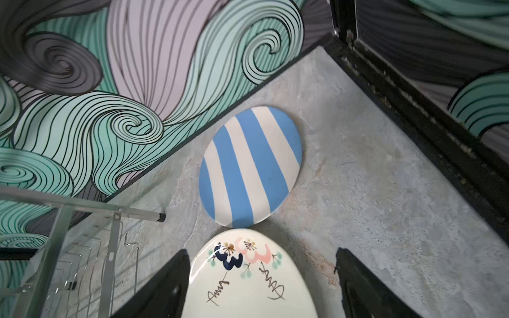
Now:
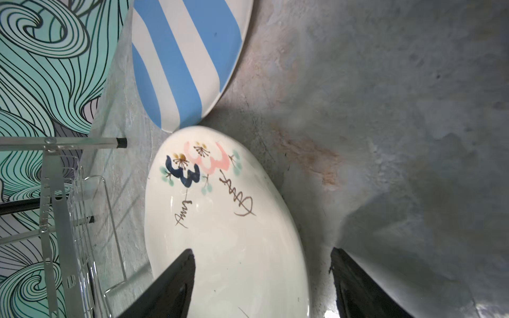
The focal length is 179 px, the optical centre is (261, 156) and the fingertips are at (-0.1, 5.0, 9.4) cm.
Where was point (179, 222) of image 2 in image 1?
[211, 299]
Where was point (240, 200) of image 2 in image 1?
[273, 287]
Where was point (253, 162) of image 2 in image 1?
[292, 263]
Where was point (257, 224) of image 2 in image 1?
[286, 306]
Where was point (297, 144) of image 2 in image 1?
[314, 256]
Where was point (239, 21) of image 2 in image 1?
[287, 179]
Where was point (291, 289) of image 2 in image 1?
out of view
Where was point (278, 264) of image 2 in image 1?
out of view
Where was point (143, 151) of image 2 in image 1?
[182, 230]
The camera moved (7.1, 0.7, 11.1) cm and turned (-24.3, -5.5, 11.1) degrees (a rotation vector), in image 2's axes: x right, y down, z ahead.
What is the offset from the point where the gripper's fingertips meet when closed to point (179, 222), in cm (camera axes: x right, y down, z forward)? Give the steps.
Match in image 1: (211, 299)
Lens distortion: small
Corrected for the turn = (211, 299) rotated by (24.3, 5.5, -11.1) degrees = (253, 205)
Parallax in x = 253 - 179 = 74 px
Pixels from centre = 253 - 261 = -8 px
Depth = (focal length * move right - pixels from centre * move ahead) / parallax = (179 * 7.1 - (-8) * 11.1) / 74 = (1270.9 - (-88.8)) / 74 = 1359.7 / 74 = 18.4 cm
Right of the camera: about -8.5 cm
Down from the camera: about 6.3 cm
From the fingertips = (right, down, depth) - fingertips = (-8.5, 6.3, 18.4) - (-0.1, 5.0, 9.4) = (-8.4, 1.3, 9.0) cm
Is that point where the fingertips would close? no
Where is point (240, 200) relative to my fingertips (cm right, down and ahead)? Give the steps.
Match in image 1: (273, 287)
Lens distortion: small
Corrected for the turn = (273, 287) rotated by (24.3, 5.5, -11.1) degrees = (301, 190)
Parallax in x = 301 - 240 = 61 px
Pixels from centre = 301 - 261 = 40 px
Depth = (focal length * move right - pixels from centre * move ahead) / parallax = (179 * 7.1 - 40 * 11.1) / 61 = (1270.9 - 444) / 61 = 826.9 / 61 = 13.6 cm
Right of the camera: about -1.6 cm
Down from the camera: about 3.1 cm
From the fingertips = (right, down, depth) - fingertips = (-1.6, 3.1, 13.6) - (-0.1, 5.0, 9.4) = (-1.5, -1.9, 4.2) cm
Is that point where the fingertips would close? no
